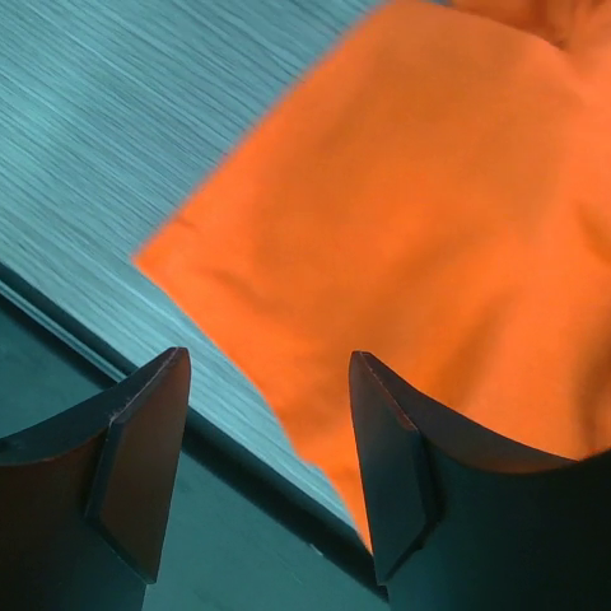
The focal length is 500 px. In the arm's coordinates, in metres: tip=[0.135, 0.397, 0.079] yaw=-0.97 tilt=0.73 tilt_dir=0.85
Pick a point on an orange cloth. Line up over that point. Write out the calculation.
Orange cloth: pixel (453, 206)
Where the gripper would land: (300, 323)
Gap right in the picture ~ 0.059 m
Gap up in the picture ~ 0.048 m
Picture right, in the arm's axes = (cos(yaw), sin(yaw)) = (cos(-0.97), sin(-0.97)) = (0.565, -0.825)
Picture up, in the arm's axes = (-sin(yaw), cos(yaw)) = (0.825, 0.565)
Move = gap right * picture right + gap up * picture up = 0.059 * (0.565, -0.825) + 0.048 * (0.825, 0.565) = (0.073, -0.022) m
Target = tip + move = (0.135, 0.397) + (0.073, -0.022) = (0.208, 0.375) m
Distance to move = sqrt(0.073**2 + (-0.022)**2) = 0.076 m
Lined up before the move (within 0.02 m)? 0.076 >= 0.02, so no
